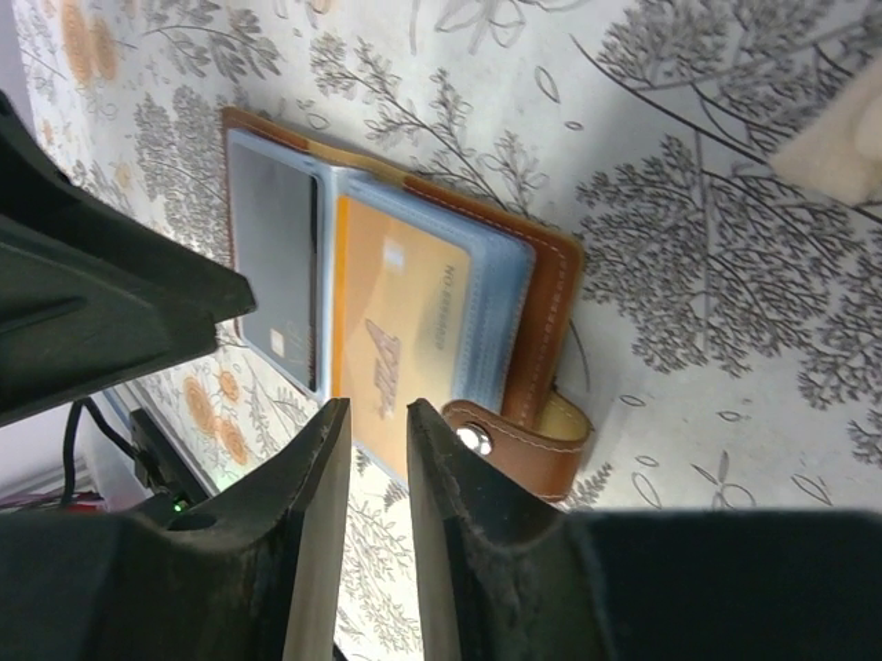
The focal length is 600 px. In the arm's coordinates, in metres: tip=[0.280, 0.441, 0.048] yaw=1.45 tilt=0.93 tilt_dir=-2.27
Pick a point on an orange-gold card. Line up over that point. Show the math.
Orange-gold card: at (401, 269)
Spot straight below the gripper: (452, 375)
Gap right in the picture ≈ -0.021 m
Gap up in the picture ≈ 0.026 m
Picture right, in the arm's axes = (cos(yaw), sin(yaw)) = (cos(1.45), sin(1.45)) = (0.121, 0.993)
Picture up, in the arm's axes = (-sin(yaw), cos(yaw)) = (-0.993, 0.121)
Move = gap right × picture right + gap up × picture up = -0.021 × (0.121, 0.993) + 0.026 × (-0.993, 0.121) = (-0.028, -0.018) m
New position = tip + move = (0.280, 0.441) + (-0.028, -0.018) = (0.252, 0.423) m
Length of the move = √((-0.028)² + (-0.018)²) = 0.033 m
Lined up to begin with (within 0.02 m)? 0.033 ≥ 0.02, so no
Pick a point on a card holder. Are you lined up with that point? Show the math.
Card holder: at (531, 437)
Spot straight below the gripper: (452, 375)
Gap right in the picture ≈ 0.027 m
Gap up in the picture ≈ -0.007 m
Picture right, in the arm's axes = (cos(yaw), sin(yaw)) = (cos(1.45), sin(1.45)) = (0.121, 0.993)
Picture up, in the arm's axes = (-sin(yaw), cos(yaw)) = (-0.993, 0.121)
Move = gap right × picture right + gap up × picture up = 0.027 × (0.121, 0.993) + (-0.007) × (-0.993, 0.121) = (0.010, 0.026) m
New position = tip + move = (0.280, 0.441) + (0.010, 0.026) = (0.290, 0.467) m
Length of the move = √(0.010² + 0.026²) = 0.028 m
Lined up (within 0.02 m)? 0.028 ≥ 0.02, so no
